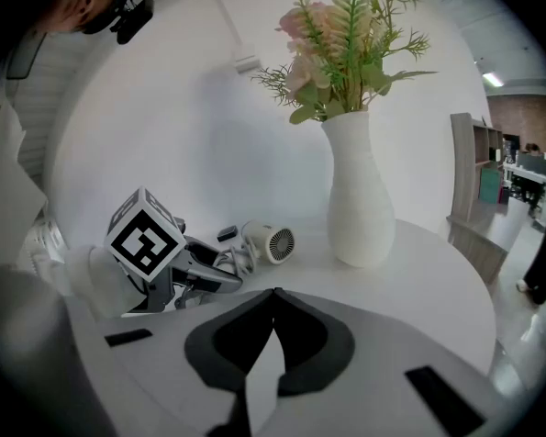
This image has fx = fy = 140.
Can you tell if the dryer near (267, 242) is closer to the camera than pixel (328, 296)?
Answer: nope
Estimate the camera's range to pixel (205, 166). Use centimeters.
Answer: ~46.3 centimeters
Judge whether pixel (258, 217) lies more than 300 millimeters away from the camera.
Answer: yep
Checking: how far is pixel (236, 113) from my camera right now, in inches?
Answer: ~15.7 inches
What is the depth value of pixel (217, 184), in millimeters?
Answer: ~487 millimeters
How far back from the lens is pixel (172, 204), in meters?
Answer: ~0.517 meters
